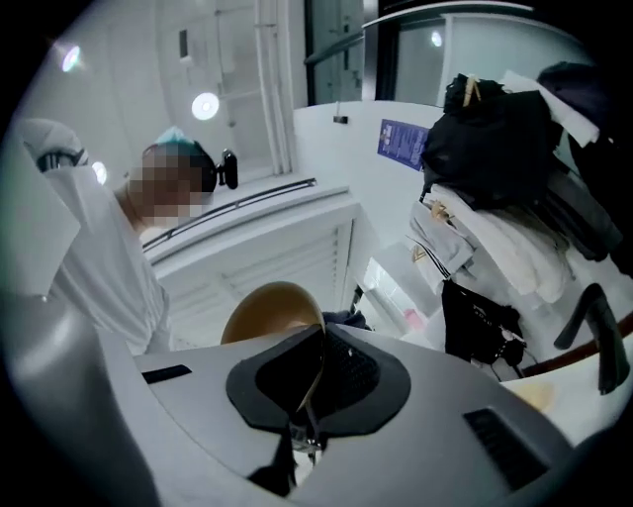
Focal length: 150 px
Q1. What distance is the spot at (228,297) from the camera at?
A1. 6.0 ft

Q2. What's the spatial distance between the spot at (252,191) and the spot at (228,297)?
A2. 6.4 ft

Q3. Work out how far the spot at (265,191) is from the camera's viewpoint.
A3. 7.7 ft

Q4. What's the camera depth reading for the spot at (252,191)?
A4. 8.5 ft

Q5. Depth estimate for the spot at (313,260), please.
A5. 8.2 ft

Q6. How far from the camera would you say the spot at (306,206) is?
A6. 5.5 ft

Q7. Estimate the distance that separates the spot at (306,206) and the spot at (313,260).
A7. 3.6 ft

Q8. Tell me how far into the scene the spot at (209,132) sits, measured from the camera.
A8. 7.4 ft

